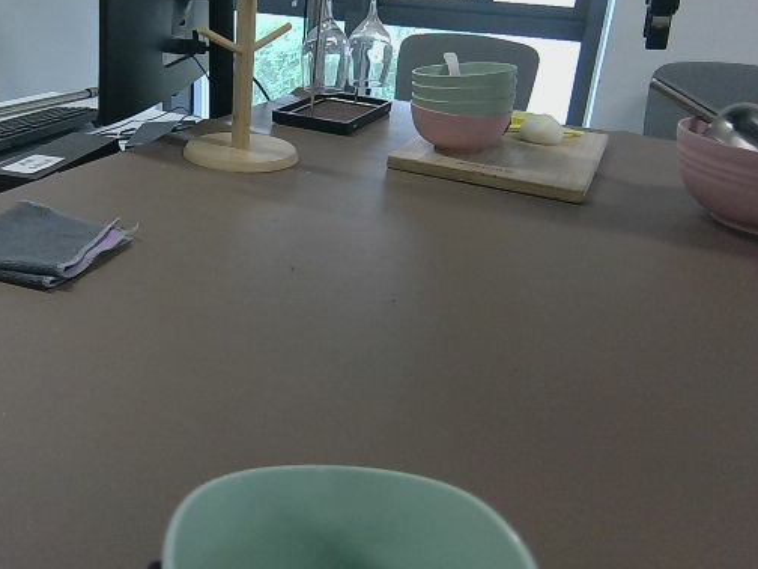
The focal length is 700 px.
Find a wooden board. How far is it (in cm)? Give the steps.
Pixel: (548, 170)
Edge pixels: (391, 167), (596, 167)
Size in pixels = 596 − 391 = 205 px
Actual size ≈ 25.9 cm
Depth = focal length × actual size ÷ size in pixels = 700 × 25.9 ÷ 205 = 88.4 cm
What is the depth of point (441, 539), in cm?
19.0
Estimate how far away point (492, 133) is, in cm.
89.1
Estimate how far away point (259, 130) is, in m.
1.06
